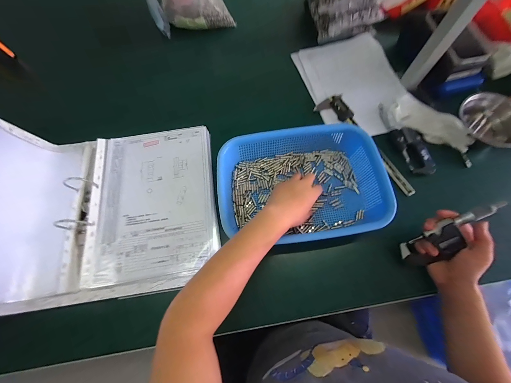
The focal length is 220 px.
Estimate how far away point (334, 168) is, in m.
0.365
